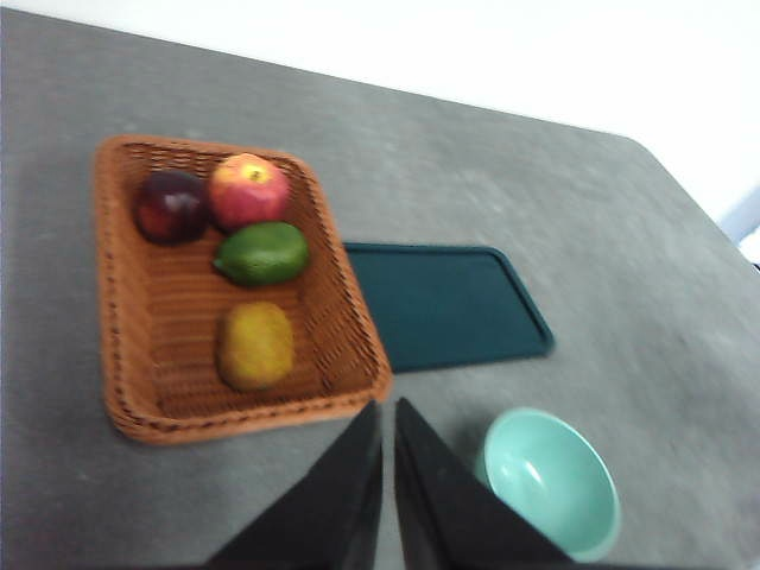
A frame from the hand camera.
the brown wicker basket depth estimate: 332 millimeters
physical length of the green fruit: 79 millimeters
the brown wicker basket real width: 197 millimeters
gripper opening for the small rounded orange-tan fruit: 56 millimeters
width of the green fruit in scene: 52 millimeters
the dark flat rectangular plate depth (from camera): 591 millimeters
point-to-point distance the brown wicker basket at (128,391)–the green fruit at (264,252): 165 millimeters
